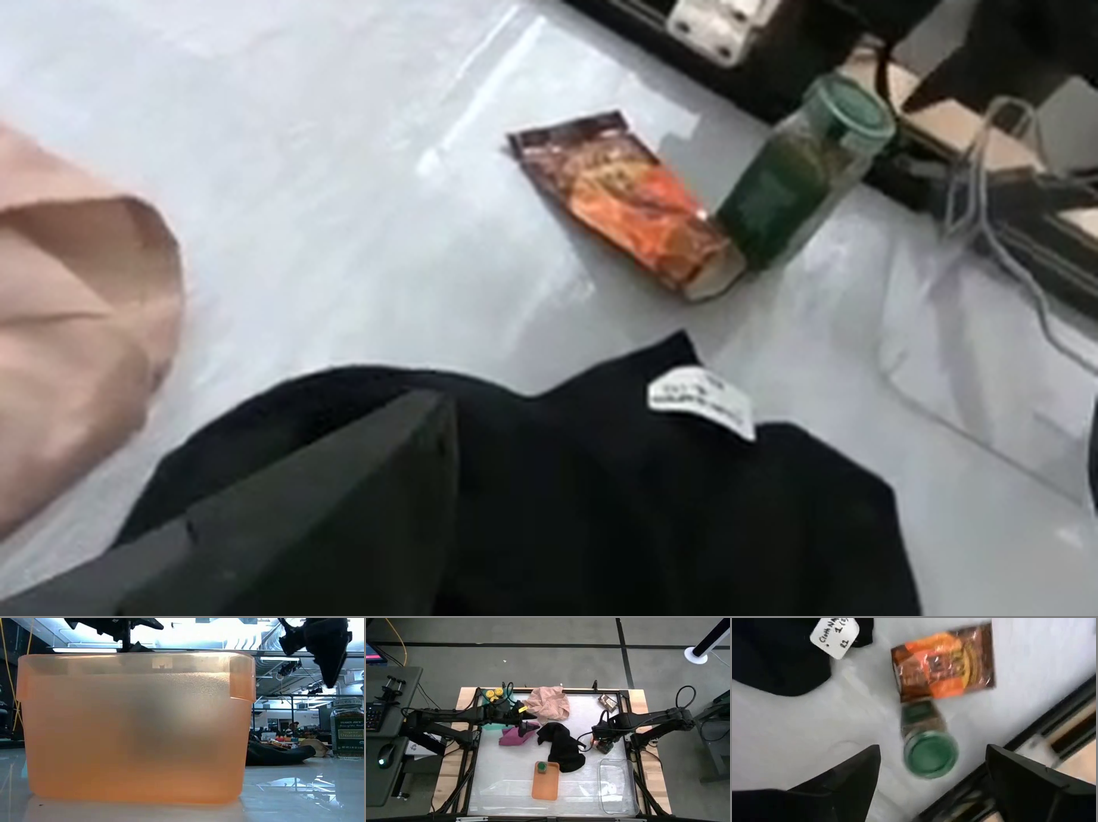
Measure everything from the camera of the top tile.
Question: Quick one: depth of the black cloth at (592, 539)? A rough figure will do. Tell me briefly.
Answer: The black cloth at (592, 539) sits about 34cm away.

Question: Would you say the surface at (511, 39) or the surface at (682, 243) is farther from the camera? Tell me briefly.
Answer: The surface at (511, 39) is more distant.

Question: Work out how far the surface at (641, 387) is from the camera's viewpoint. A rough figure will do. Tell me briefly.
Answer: It's 43cm away.

